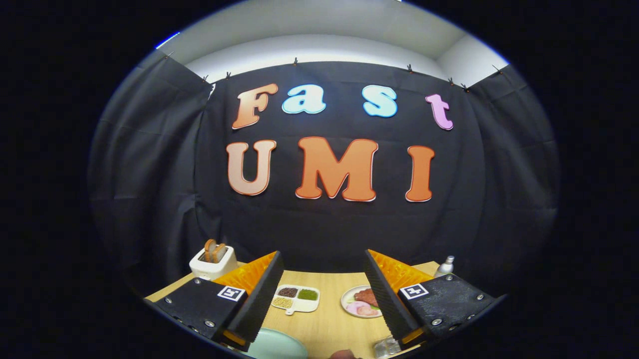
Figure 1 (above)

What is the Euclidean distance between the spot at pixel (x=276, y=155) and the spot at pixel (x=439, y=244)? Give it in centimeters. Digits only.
105.9
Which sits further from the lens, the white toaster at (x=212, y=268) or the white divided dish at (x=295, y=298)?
white divided dish
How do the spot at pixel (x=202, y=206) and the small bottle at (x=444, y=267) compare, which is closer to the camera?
small bottle at (x=444, y=267)
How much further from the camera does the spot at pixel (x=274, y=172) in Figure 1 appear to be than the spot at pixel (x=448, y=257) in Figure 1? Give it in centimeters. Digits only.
39.1
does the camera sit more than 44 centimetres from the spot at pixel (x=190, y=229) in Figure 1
Yes.
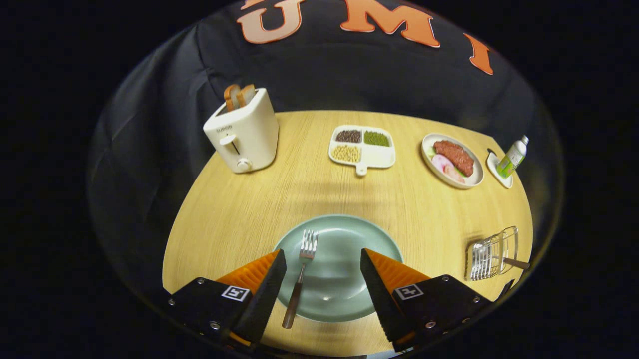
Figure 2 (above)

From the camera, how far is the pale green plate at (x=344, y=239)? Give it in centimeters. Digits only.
26.9
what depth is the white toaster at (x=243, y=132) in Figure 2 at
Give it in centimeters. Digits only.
29.5
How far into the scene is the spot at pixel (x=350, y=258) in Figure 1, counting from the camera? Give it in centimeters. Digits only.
75.5
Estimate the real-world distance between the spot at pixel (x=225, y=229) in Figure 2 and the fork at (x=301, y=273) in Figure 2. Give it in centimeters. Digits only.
20.1
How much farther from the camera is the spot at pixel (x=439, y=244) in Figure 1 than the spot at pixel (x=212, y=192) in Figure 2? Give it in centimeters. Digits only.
33.8
